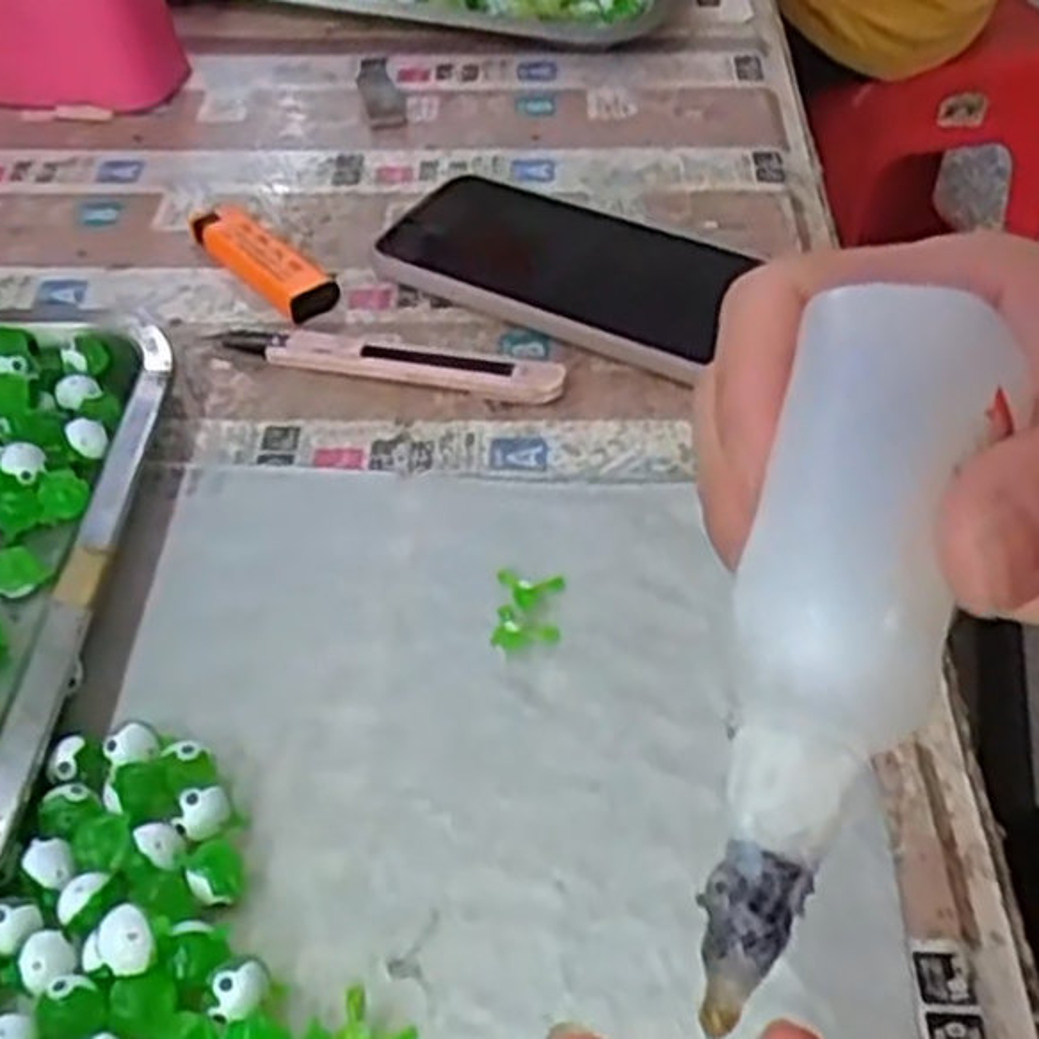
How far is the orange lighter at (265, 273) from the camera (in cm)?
50.5
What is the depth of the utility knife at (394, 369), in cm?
45.6
